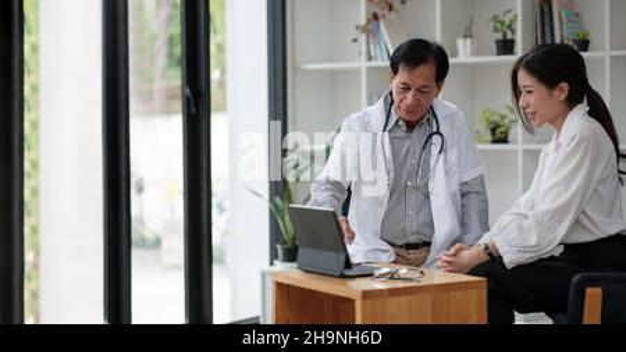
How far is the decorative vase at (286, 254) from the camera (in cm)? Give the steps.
Endpoints: (276, 253), (297, 253)
Real span ≈ 10.0 cm
Apparent span = 297 - 276 = 21 px
Focal length ≈ 950 px
Distance from the camera = focal length · real span / apparent span = 950 · 10.0 / 21 = 452.4 cm
